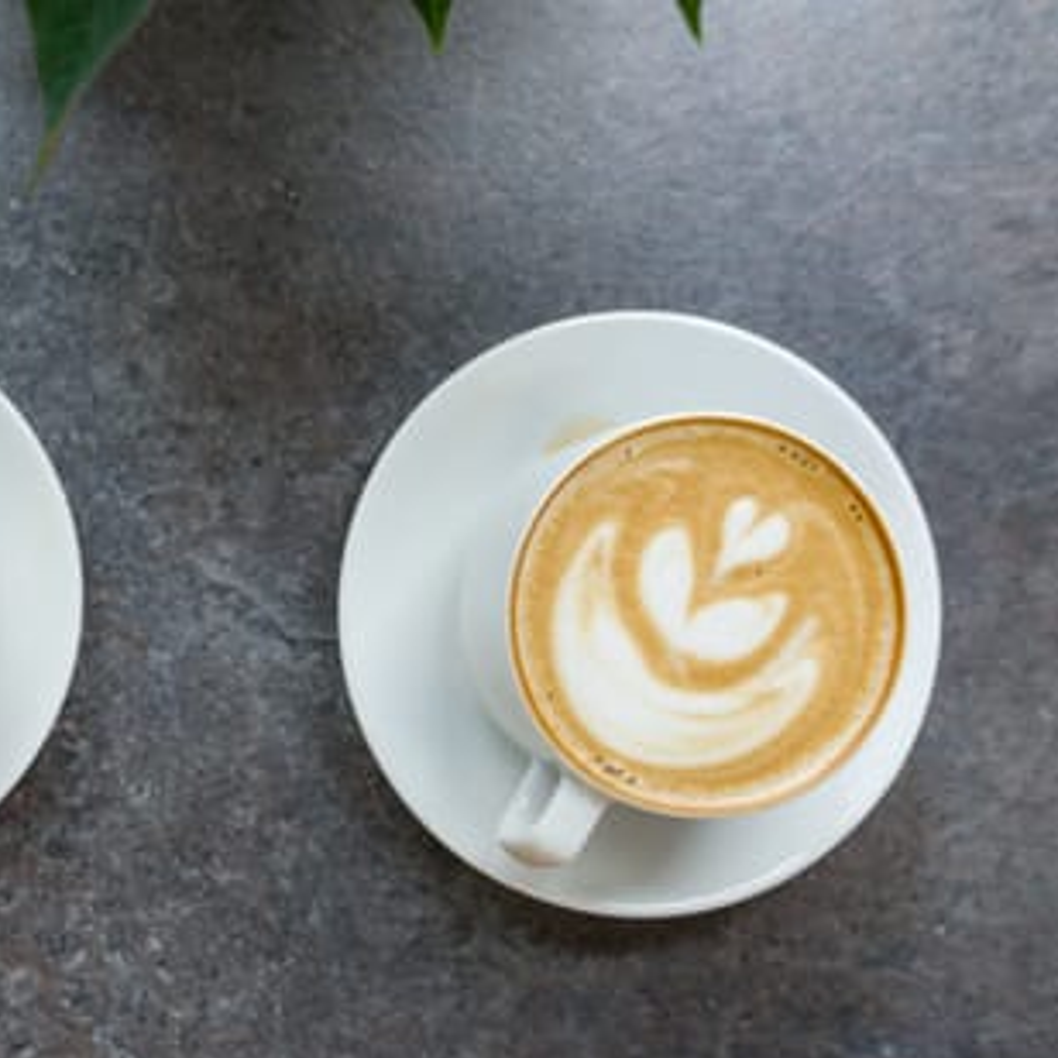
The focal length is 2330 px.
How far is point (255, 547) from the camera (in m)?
0.622
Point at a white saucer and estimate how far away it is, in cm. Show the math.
Pixel: (427, 554)
Opposite edges: (558, 328), (633, 912)
Span in the image = sqrt((633 - 558)^2 + (912 - 328)^2) = 589 px
Actual span: about 14.8 cm
Distance = focal length * actual span / span in the image = 2330 * 14.8 / 589 = 58.5 cm
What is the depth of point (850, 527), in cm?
54.9
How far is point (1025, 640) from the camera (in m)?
0.630
